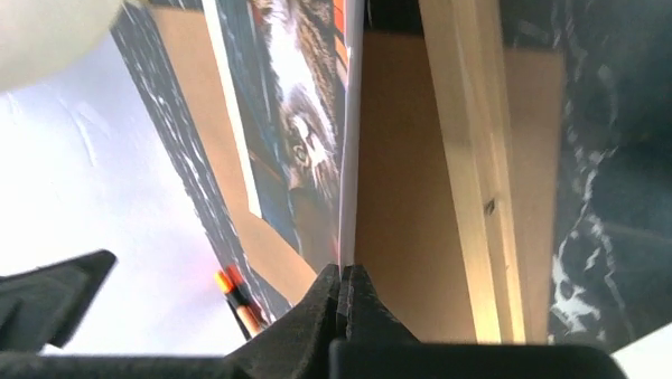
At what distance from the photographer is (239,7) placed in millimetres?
310

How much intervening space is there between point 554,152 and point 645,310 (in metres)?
0.07

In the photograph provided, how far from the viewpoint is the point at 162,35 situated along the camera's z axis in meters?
0.46

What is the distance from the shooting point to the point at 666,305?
0.15 meters

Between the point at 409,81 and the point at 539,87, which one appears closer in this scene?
the point at 539,87

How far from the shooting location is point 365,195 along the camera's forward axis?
0.933 feet

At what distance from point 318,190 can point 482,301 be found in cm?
15.4

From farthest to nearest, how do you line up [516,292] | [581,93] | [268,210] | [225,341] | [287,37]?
[225,341] > [268,210] > [287,37] > [516,292] > [581,93]

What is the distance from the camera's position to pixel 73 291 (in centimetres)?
28.5

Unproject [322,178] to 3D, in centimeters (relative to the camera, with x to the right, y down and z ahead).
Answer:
(-0.9, -0.7, 32.0)

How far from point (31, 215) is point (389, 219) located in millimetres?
554

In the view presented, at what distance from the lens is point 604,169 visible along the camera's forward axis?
0.503 feet

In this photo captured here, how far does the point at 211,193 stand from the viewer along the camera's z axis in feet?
1.94

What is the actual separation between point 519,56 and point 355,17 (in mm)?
83

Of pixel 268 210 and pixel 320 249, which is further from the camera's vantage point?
pixel 268 210

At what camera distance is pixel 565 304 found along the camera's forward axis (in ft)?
0.64

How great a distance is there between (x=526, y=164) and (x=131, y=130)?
619 millimetres

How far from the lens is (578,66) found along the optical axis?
0.15 m

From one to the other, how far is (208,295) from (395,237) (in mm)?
590

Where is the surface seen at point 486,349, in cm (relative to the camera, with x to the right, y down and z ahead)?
(1.1, 1.1, 3.3)

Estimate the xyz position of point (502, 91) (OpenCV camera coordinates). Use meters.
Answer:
(0.060, -0.035, 0.173)

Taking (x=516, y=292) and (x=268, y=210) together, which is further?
(x=268, y=210)

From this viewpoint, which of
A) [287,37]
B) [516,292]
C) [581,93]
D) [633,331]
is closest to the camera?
[581,93]
